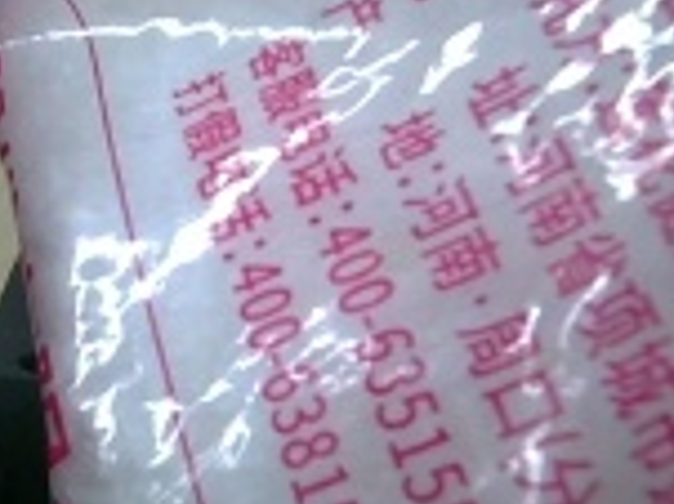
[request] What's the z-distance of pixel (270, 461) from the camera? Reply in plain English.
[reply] 71 mm or so.
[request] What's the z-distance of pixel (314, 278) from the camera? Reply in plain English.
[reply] 77 mm or so.
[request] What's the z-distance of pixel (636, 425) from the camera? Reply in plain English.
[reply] 66 mm or so.
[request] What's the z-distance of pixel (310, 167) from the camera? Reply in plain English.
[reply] 81 mm or so.
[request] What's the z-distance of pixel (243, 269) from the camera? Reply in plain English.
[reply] 78 mm or so.
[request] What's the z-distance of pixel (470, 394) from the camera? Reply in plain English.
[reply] 70 mm or so.
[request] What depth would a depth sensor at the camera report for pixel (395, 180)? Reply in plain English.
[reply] The depth is 79 mm.
